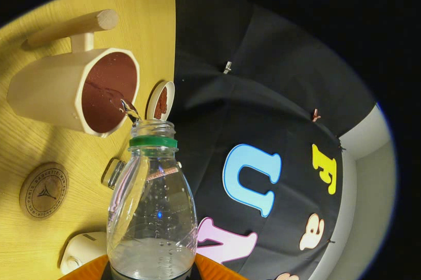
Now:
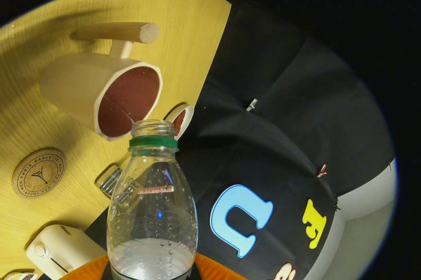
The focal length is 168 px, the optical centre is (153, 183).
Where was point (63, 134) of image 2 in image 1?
[54, 145]
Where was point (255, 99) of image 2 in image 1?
[229, 62]
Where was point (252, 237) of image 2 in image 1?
[270, 193]
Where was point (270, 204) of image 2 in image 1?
[277, 156]
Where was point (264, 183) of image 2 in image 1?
[264, 137]
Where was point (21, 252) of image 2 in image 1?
[56, 271]
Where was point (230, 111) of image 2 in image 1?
[209, 77]
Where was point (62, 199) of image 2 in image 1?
[77, 208]
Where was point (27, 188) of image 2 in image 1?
[38, 210]
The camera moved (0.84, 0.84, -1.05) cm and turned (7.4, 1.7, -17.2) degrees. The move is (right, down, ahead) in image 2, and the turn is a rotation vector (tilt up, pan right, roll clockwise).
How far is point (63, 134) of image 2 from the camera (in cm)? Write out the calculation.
Same point in image 1: (54, 145)
Lens distortion: too large to triangulate
Depth ≈ 22.3 cm
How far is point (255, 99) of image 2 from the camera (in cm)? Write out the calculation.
Same point in image 1: (229, 62)
Lens distortion: too large to triangulate
Depth ≈ 74.4 cm
